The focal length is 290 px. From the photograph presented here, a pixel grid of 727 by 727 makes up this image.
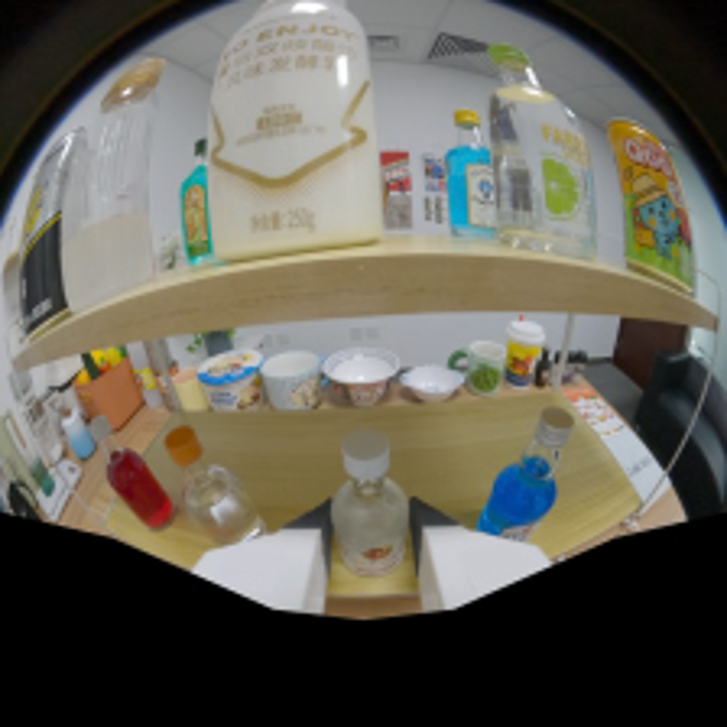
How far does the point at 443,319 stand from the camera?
195.9cm

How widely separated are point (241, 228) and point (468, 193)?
0.473 ft

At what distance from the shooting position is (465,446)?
0.232 metres

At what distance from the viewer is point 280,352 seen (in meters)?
2.060

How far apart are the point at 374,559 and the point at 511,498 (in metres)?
0.076

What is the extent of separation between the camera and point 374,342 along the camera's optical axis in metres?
2.034

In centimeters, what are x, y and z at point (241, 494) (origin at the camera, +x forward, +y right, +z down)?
(13.7, -6.8, 7.3)

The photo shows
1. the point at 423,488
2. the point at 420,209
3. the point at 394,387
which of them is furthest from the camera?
the point at 420,209

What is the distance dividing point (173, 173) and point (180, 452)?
171.3cm

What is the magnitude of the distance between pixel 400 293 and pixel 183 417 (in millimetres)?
347

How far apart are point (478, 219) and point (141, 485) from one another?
0.284m

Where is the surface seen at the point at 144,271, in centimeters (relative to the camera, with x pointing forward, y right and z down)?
(8.8, -9.4, -4.0)

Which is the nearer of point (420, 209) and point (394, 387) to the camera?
point (394, 387)

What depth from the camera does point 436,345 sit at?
6.738 feet

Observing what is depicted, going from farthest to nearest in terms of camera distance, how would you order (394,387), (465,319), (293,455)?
(465,319) > (394,387) > (293,455)

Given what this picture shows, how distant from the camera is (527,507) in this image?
0.113m

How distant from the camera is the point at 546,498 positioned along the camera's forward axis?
11.2cm

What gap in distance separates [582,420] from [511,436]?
0.100m

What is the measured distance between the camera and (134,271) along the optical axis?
0.082 metres

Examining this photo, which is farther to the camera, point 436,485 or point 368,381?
point 368,381

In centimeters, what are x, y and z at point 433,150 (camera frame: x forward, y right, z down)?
(140.5, 45.3, -140.0)

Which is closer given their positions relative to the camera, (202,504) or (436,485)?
(202,504)

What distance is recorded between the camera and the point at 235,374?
495mm
